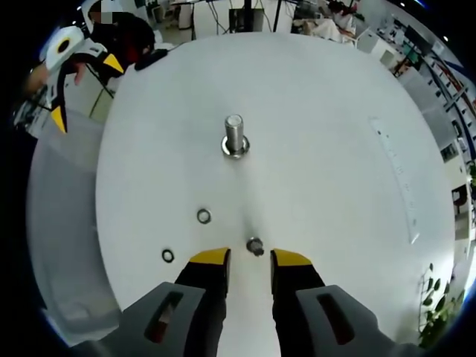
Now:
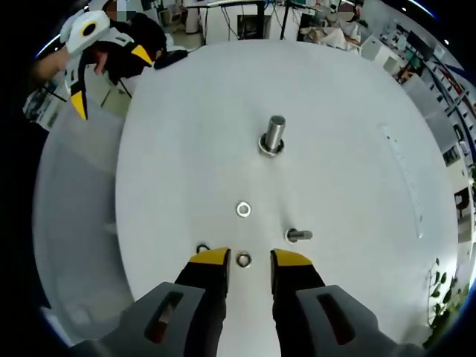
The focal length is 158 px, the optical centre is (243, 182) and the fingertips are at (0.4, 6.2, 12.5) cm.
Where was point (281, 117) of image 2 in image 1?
[238, 118]
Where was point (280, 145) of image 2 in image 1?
[244, 146]
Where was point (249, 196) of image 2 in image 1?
[211, 202]
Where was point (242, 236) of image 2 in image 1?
[204, 244]
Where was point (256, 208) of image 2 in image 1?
[219, 215]
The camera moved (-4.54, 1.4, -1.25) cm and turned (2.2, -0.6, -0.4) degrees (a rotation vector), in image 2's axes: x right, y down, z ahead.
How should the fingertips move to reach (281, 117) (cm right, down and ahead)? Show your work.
In image 1: (238, 118)
Lens distortion: small
Corrected for the turn = (238, 118) rotated by (-2.2, 0.6, 0.4) degrees = (240, 125)
Shift in x = 240 - 281 = -41 px
Pixels from centre = 240 - 243 = -3 px
Depth = (focal length × move right - pixels from centre × move ahead) / shift = (158 × (-4.54) - (-3) × (-1.25)) / (-41) = (-717.32 - 3.75) / (-41) = -721.07 / (-41) = 17.6 cm
Right of the camera ≈ 4.6 cm
Down from the camera ≈ -7.7 cm
Offset = (right, down, depth) - fingertips = (4.6, -7.7, 17.6) - (0.4, 6.2, 12.5) = (4.2, -13.9, 5.1) cm
Would the fingertips close on that exact spot? no
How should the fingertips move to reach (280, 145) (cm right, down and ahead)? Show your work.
In image 1: (244, 146)
Lens distortion: small
Corrected for the turn = (244, 146) rotated by (-2.2, 0.6, 0.4) degrees = (246, 152)
Shift in x = 246 - 280 = -34 px
Pixels from centre = 246 - 243 = 3 px
Depth = (focal length × move right - pixels from centre × move ahead) / shift = (158 × (-4.54) - 3 × (-1.25)) / (-34) = (-717.32 - (-3.75)) / (-34) = -713.57 / (-34) = 21.0 cm
Right of the camera = (x - centre x) × depth / focal length = (280 - 243) × 21.0 / 158 = 4.9 cm
Down from the camera = (y - centre y) × depth / focal length = (145 - 182) × 21.0 / 158 = -4.9 cm
Offset = (right, down, depth) - fingertips = (4.9, -4.9, 21.0) - (0.4, 6.2, 12.5) = (4.5, -11.1, 8.5) cm
Would the fingertips close on that exact spot? no
